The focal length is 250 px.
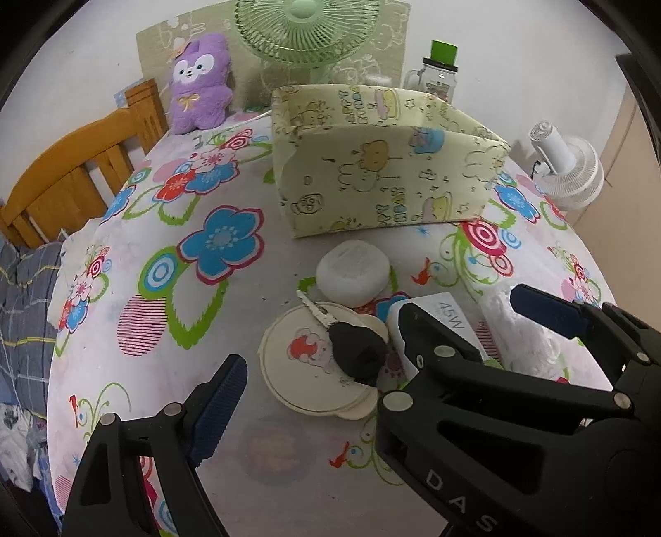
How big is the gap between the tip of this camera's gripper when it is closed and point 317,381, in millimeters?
23

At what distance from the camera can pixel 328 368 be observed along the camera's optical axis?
0.474 feet

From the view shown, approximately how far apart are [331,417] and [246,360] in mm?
65

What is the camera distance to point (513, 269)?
7.99 inches

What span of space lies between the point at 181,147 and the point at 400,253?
408 millimetres

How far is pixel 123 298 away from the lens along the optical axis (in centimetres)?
17.3

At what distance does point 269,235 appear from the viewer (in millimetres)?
213

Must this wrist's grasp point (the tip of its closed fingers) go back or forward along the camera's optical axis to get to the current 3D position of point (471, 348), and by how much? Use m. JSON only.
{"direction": "back", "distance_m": 0.057}

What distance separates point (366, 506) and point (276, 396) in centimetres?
8.7

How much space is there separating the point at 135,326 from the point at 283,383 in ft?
0.45

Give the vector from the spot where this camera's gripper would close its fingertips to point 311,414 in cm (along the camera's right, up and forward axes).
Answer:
(-1.2, -3.6, 0.1)

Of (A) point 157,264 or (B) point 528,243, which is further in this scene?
(B) point 528,243

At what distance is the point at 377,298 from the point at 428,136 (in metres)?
0.12

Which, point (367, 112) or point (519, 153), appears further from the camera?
point (519, 153)

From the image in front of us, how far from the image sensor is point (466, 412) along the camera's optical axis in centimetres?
5.1

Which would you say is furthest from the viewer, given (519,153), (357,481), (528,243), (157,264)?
(519,153)

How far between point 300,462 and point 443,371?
10.8 centimetres

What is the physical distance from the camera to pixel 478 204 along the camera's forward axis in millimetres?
208

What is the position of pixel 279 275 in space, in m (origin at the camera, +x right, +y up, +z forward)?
(-0.041, 0.010, 0.191)

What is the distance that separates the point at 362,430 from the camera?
13.3 cm

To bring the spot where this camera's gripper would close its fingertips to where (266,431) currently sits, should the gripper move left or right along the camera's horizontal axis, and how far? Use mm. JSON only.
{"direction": "left", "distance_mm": 39}

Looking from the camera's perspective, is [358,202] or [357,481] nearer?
[357,481]

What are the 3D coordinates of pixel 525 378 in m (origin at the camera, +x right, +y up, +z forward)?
(0.054, -0.025, 0.053)

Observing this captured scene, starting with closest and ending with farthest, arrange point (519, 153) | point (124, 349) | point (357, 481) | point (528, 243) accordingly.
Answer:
point (357, 481)
point (124, 349)
point (528, 243)
point (519, 153)

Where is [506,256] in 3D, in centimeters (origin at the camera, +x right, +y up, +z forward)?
(17.4, 3.3, 21.2)

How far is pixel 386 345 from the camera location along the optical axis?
148 mm

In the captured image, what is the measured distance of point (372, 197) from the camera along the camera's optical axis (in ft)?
0.60
